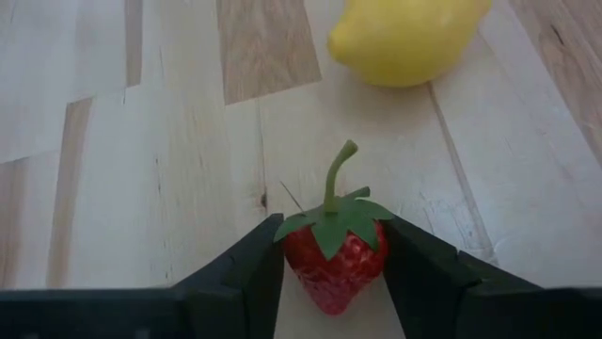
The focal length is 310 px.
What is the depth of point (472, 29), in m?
0.103
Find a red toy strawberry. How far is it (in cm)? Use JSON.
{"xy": [335, 246], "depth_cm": 8.6}
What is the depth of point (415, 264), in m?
0.077
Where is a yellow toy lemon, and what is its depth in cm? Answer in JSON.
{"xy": [398, 39], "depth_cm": 9.8}
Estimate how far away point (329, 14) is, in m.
0.149
